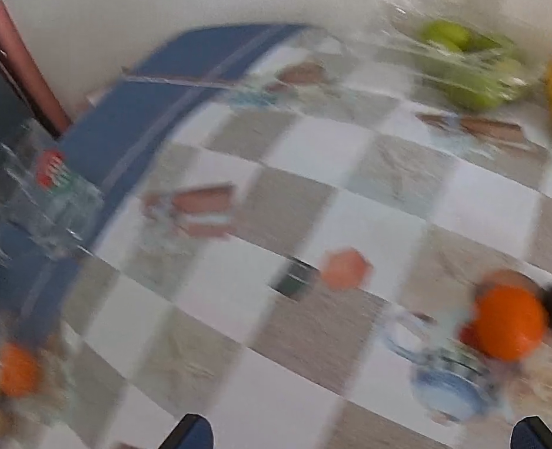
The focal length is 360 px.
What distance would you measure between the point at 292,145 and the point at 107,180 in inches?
7.94

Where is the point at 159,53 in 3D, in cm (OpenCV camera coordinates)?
(-20.2, -28.6, 53.1)

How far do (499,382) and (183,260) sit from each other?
0.22 meters

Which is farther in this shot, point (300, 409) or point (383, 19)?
point (383, 19)

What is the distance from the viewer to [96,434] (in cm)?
20.4

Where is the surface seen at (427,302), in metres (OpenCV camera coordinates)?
(0.087, 0.044, 0.192)

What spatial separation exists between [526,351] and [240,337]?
16.4 cm

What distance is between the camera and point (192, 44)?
20.06 inches

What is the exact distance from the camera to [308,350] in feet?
0.65

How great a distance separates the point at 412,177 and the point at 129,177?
262mm

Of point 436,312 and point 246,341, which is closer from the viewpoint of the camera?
point 436,312

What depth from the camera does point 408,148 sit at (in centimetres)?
25.9

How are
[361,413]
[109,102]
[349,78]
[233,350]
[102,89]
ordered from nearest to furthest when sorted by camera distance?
[361,413], [233,350], [349,78], [109,102], [102,89]

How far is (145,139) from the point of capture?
37.5 cm

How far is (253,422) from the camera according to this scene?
0.594ft

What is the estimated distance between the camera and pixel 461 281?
193 millimetres

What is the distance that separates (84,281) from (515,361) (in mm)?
329

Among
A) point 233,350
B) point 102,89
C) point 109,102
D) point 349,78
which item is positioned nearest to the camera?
point 233,350

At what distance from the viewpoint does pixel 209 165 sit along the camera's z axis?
30.5cm

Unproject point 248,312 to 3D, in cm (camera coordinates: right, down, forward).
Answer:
(-1.8, 5.3, 22.1)

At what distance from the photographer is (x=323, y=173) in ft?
0.87

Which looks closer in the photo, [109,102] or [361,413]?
[361,413]

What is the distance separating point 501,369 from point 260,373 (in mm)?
139
